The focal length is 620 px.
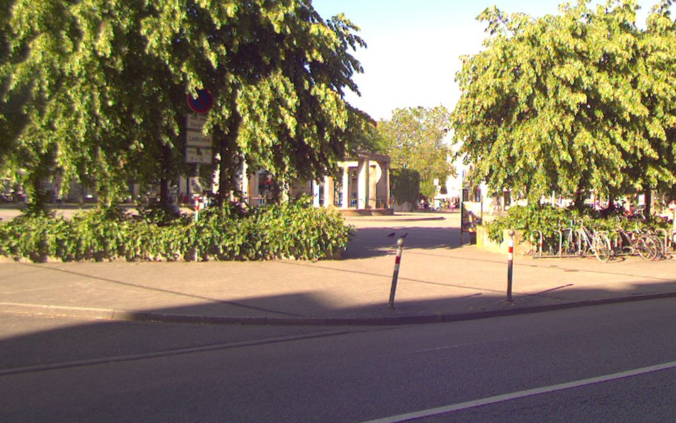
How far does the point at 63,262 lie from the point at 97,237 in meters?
0.96

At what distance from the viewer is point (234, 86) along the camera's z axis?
13582mm

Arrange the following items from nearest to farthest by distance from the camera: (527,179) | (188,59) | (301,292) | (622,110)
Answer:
(301,292), (188,59), (622,110), (527,179)

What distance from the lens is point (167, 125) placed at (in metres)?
13.2

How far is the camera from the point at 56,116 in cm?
1241

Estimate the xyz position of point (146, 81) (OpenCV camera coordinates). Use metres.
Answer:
(-3.79, -2.52, 13.02)

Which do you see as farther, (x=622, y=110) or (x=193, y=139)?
(x=622, y=110)

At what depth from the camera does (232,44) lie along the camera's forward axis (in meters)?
13.1

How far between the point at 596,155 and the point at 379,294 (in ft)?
29.2

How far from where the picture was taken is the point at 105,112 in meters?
13.8

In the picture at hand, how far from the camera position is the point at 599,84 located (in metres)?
14.7

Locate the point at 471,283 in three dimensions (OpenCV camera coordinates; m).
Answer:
(2.36, 1.23, 10.73)

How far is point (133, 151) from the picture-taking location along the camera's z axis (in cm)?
1374

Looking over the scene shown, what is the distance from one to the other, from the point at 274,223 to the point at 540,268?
5.99 meters

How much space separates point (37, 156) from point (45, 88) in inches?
53.9

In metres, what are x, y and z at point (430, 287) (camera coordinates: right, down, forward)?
(1.56, 1.23, 10.28)

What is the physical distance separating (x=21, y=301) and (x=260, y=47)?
7042 millimetres

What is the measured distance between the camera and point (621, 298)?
372 inches

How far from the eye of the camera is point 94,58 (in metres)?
12.5

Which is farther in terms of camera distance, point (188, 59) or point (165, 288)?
point (188, 59)

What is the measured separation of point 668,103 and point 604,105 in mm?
1699

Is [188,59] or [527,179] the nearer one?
[188,59]

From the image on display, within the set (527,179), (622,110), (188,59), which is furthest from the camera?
(527,179)
